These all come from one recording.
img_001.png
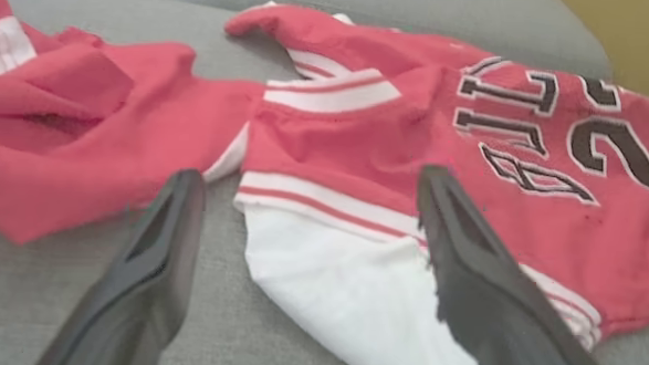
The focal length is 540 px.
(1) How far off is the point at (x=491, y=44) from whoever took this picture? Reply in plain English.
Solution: It's about 62.0 centimetres away.
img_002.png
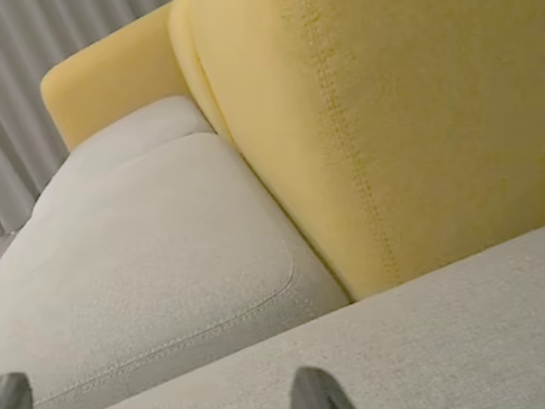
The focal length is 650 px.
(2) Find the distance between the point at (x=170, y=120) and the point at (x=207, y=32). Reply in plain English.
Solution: It's about 99.6 centimetres.
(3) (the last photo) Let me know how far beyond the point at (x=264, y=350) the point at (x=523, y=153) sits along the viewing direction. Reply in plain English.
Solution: I'd say 10.5 centimetres.
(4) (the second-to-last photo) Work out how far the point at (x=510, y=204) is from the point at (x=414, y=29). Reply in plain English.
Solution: roughly 37.5 centimetres
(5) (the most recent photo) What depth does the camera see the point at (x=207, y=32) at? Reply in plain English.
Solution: The camera is 111.5 centimetres from the point at (x=207, y=32).
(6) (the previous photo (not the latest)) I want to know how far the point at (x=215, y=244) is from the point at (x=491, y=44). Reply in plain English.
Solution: Best guess: 50.0 centimetres.
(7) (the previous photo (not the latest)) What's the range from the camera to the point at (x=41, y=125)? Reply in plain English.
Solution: It's roughly 21.0 centimetres from the lens.
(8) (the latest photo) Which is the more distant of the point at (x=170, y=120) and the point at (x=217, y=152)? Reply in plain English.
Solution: The point at (x=170, y=120) is more distant.
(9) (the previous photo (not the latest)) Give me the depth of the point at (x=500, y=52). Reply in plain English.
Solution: 62.6 centimetres.
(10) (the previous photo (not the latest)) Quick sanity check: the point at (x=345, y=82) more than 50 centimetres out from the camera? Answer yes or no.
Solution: No
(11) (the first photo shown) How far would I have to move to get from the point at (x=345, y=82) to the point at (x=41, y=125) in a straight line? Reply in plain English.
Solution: About 13.8 centimetres, straight-line.
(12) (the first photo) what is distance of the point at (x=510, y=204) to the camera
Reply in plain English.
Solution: Maybe 27.4 centimetres.
